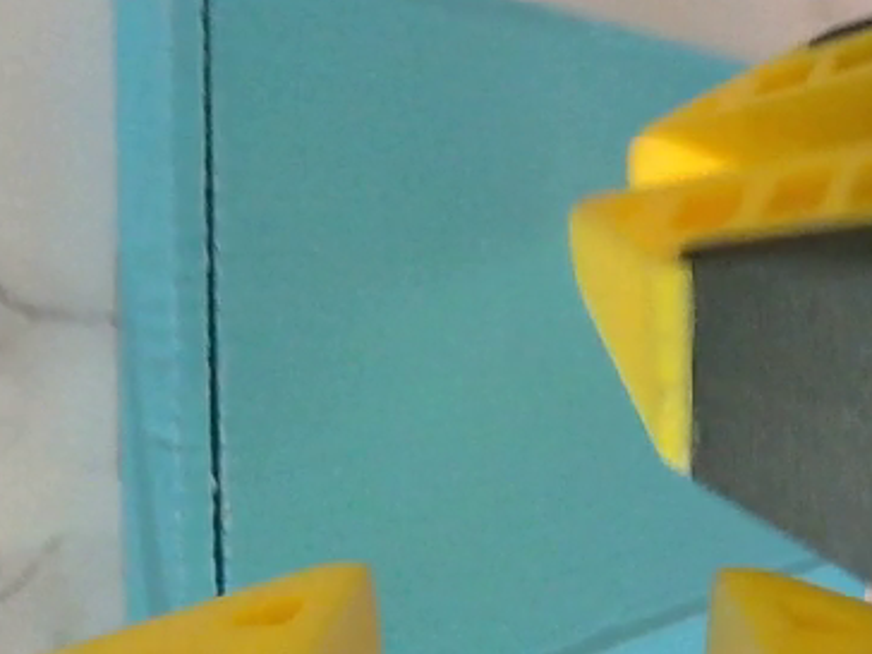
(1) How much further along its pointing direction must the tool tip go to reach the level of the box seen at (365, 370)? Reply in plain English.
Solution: Projected onto the approach axis, the distance from the fingertips to the box seen at (365, 370) comes to 62 mm.
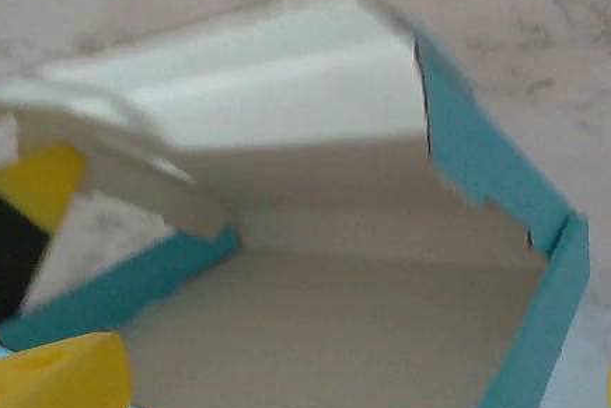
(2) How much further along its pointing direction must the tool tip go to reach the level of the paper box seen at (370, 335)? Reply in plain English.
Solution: Projected onto the approach axis, the distance from the fingertips to the paper box seen at (370, 335) comes to 83 mm.
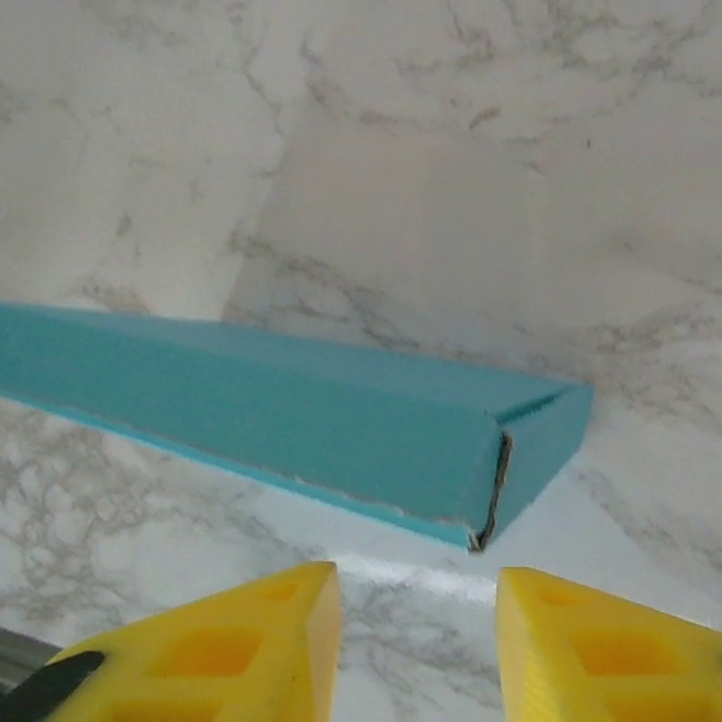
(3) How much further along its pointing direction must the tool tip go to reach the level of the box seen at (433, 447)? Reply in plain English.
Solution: Projected onto the approach axis, the distance from the fingertips to the box seen at (433, 447) comes to 43 mm.
